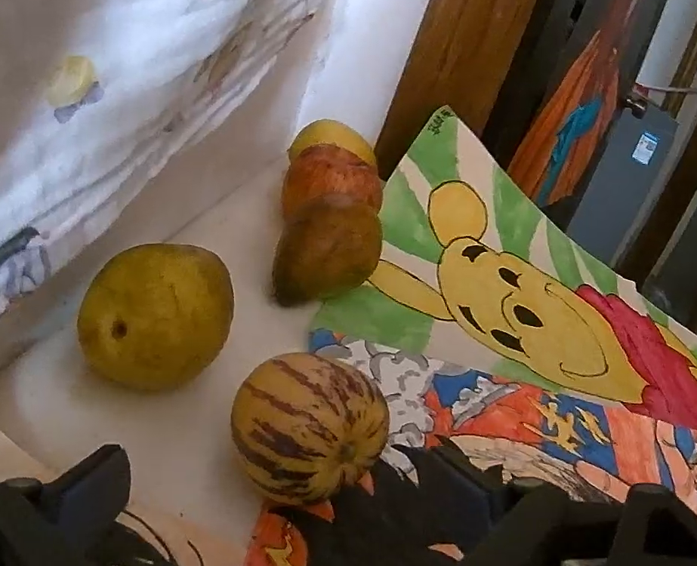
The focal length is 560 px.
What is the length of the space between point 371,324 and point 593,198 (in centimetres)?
158.7

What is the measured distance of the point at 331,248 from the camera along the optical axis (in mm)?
282

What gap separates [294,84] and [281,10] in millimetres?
168

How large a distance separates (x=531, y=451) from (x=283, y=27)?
23.1 cm

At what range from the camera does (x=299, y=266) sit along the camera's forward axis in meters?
0.28

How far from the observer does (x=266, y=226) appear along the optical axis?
34.0cm

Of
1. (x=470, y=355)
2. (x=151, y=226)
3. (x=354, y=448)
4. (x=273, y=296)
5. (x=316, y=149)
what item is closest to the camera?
(x=354, y=448)

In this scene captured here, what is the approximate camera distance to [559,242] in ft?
1.56

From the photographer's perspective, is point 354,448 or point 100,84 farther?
point 354,448

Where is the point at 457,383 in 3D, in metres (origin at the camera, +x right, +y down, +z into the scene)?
(0.054, 0.048, 0.265)

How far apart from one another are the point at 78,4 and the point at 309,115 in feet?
1.10

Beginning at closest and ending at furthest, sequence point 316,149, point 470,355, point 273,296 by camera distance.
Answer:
point 273,296, point 470,355, point 316,149

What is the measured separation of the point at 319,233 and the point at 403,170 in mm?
151

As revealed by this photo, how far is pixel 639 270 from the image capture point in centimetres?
218.5

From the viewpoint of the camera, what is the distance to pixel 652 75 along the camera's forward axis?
1951 mm

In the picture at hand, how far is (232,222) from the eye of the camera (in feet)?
1.08

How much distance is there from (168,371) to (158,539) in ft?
0.19

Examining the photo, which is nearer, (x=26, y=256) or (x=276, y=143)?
(x=26, y=256)

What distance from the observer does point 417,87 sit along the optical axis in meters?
0.42

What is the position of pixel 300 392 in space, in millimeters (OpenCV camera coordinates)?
(-15, 34, 171)

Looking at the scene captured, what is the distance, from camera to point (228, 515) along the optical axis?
6.82 inches

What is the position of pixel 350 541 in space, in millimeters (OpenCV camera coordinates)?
(2, 91, 183)

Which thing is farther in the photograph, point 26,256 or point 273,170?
point 273,170
